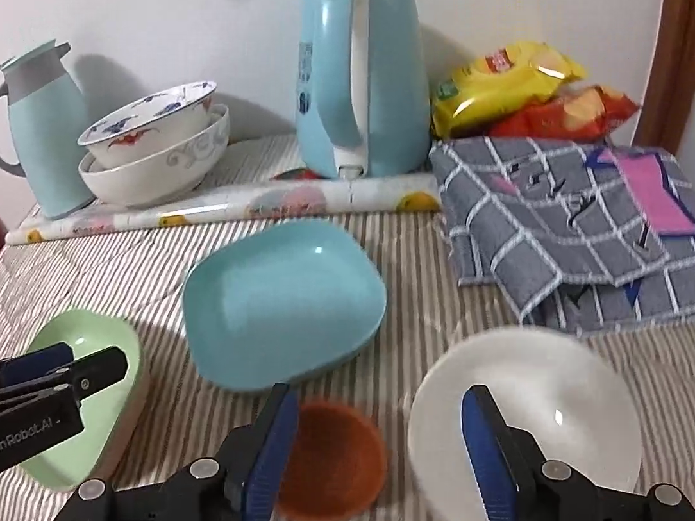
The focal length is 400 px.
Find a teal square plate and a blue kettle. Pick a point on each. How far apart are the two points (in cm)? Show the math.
Teal square plate: pixel (284, 303), depth ≈ 29.7 cm
Blue kettle: pixel (363, 86), depth ≈ 31.5 cm
Gap in the image plane ≈ 19.9 cm
Depth gap = 31.5 − 29.7 = 1.8 cm
Distance = √(gap in the image plane² + depth gap²) = √(19.9² + 1.8²) = 20.0 cm
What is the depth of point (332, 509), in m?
0.182
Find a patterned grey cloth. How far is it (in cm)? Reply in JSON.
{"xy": [588, 236], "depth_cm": 28.9}
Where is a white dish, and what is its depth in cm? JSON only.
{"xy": [174, 170], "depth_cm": 34.7}
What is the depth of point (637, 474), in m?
0.148
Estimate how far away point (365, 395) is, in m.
0.252
